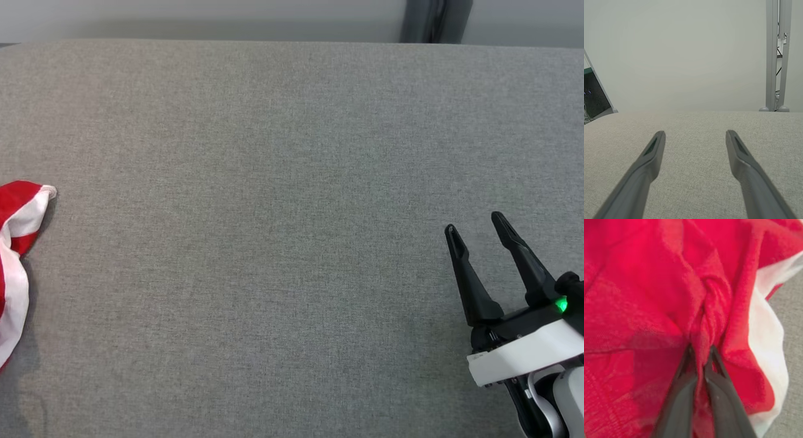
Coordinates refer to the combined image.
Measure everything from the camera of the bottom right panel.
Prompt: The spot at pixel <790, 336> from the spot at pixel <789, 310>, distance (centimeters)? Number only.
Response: 1.8

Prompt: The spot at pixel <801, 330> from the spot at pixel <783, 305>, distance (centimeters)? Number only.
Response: 2.1

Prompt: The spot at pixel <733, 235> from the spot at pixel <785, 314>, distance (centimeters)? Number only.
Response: 6.3

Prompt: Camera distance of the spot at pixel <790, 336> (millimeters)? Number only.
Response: 121

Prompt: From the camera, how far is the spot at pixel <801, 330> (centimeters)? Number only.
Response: 12.2

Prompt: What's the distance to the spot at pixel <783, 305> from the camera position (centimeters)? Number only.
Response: 12.4

